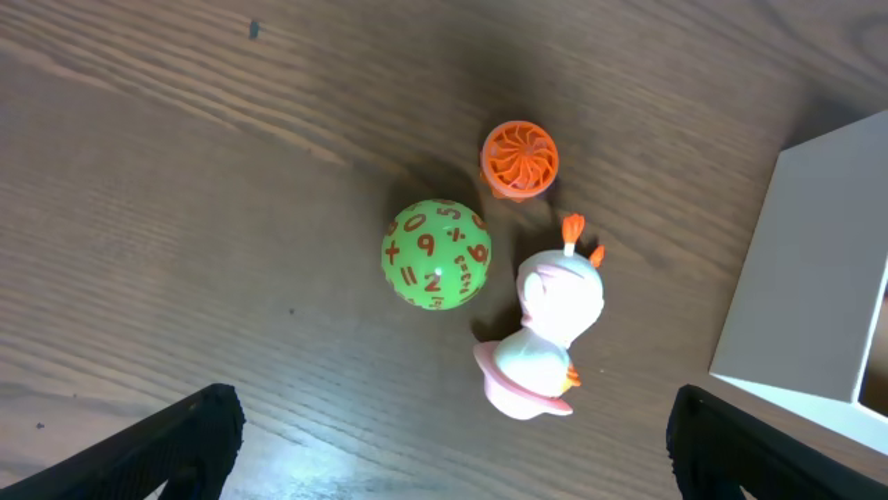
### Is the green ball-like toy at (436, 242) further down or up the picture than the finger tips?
up

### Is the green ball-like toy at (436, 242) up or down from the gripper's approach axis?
down

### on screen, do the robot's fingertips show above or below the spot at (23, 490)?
above

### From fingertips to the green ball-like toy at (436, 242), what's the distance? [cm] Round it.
~15 centimetres

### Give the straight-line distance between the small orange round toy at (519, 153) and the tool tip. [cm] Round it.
~23 centimetres

